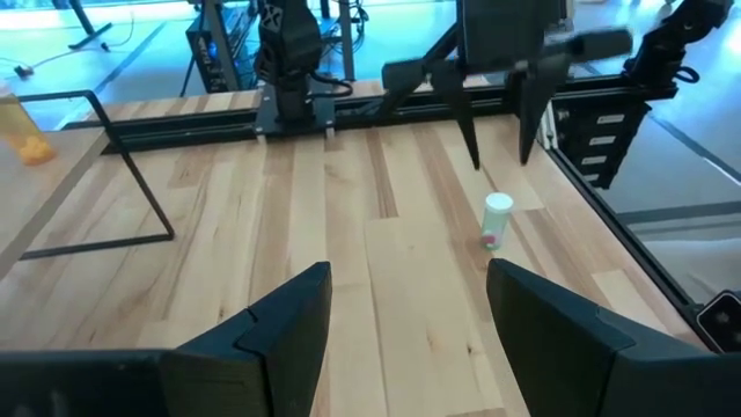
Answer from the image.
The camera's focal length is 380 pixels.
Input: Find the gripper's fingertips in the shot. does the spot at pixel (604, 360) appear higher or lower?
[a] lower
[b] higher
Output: a
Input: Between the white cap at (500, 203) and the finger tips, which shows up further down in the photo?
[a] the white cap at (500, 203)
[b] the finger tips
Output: b
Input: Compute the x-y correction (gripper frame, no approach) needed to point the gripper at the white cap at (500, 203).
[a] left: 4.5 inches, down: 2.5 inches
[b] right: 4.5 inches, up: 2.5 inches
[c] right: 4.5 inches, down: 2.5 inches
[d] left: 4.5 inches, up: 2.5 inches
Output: c
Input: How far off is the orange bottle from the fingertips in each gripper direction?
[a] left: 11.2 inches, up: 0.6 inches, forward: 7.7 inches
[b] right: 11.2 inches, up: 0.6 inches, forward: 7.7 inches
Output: a
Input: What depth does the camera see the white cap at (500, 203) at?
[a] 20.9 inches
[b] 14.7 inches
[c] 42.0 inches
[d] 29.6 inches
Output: b
